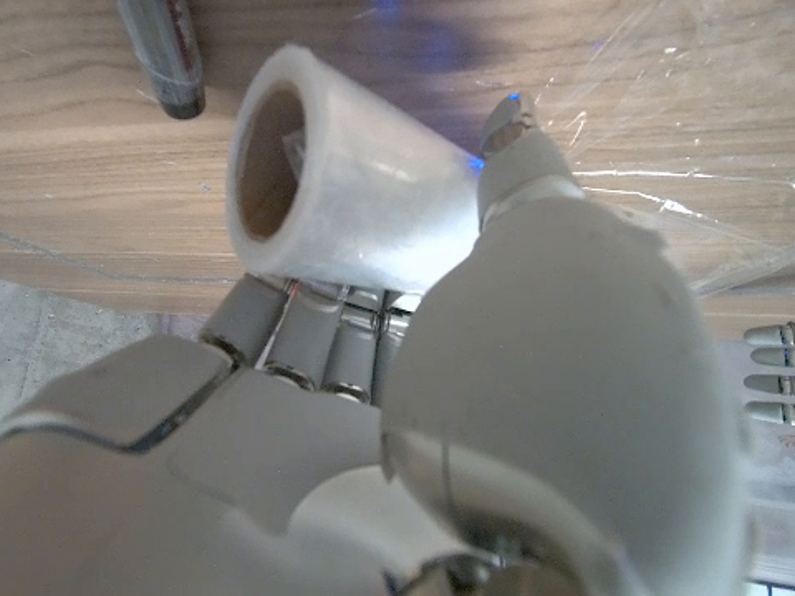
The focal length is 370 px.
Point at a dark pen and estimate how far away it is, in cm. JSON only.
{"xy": [163, 48], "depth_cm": 12.1}
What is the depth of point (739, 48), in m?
0.125
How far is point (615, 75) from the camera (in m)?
0.138
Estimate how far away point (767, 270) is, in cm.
30.5
